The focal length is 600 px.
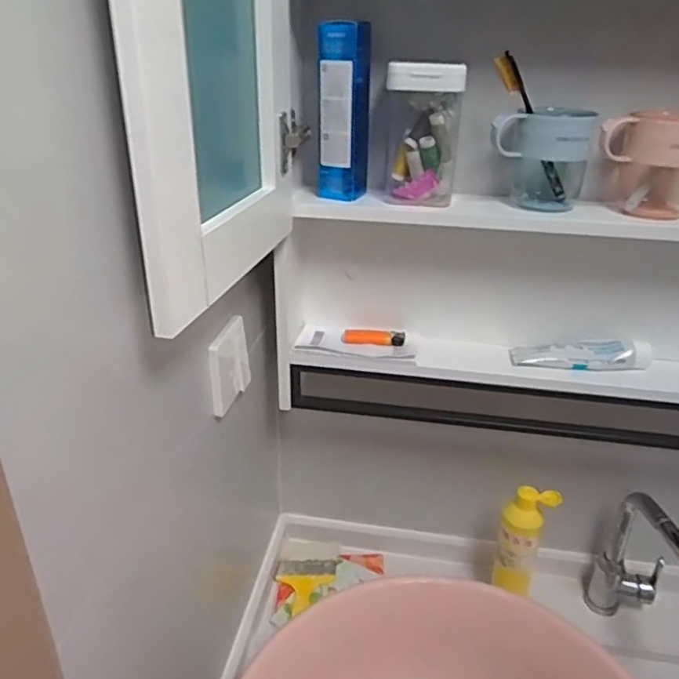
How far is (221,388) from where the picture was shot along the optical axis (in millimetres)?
635

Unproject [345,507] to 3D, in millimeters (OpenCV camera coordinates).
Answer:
(10, 280, 997)

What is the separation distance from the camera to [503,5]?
69.3 centimetres

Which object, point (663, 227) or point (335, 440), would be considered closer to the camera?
point (663, 227)

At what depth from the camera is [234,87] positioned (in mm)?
581

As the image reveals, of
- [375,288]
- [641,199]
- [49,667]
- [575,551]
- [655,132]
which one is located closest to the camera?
[49,667]

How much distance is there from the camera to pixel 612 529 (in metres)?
0.90

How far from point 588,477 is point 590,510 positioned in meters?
0.06

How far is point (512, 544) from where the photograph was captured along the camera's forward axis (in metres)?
0.80

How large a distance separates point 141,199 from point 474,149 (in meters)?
0.49

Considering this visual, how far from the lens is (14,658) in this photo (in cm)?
32.1

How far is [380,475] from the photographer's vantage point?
97.6cm

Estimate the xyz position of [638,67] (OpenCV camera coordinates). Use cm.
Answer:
(32.8, -29.7, 65.6)

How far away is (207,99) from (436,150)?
0.25 m

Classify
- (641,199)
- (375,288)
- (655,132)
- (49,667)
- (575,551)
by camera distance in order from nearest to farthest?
(49,667)
(655,132)
(641,199)
(375,288)
(575,551)

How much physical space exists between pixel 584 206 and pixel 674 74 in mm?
159

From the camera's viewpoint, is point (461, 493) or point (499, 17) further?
point (461, 493)

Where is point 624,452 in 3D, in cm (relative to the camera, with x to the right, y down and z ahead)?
(39.5, 15.6, 83.0)

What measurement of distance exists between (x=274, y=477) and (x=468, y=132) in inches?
23.54

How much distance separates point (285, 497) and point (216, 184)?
1.851 feet

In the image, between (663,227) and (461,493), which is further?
(461,493)

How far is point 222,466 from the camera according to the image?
0.85 meters

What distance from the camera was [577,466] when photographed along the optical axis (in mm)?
876
